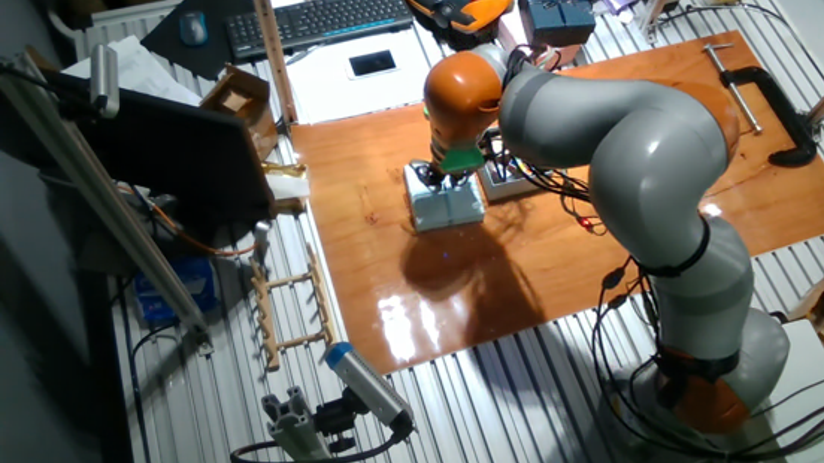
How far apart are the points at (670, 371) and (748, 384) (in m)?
0.10
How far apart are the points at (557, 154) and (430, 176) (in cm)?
52.2
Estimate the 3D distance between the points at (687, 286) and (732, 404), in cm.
19.8
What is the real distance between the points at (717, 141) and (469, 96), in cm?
39.4
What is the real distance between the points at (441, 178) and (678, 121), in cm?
66.7
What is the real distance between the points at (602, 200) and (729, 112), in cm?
19.1
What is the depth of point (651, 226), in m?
0.79
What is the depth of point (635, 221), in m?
0.79
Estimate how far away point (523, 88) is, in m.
0.95
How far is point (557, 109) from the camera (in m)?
0.91
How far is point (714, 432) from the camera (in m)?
0.95
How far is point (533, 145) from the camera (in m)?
0.93
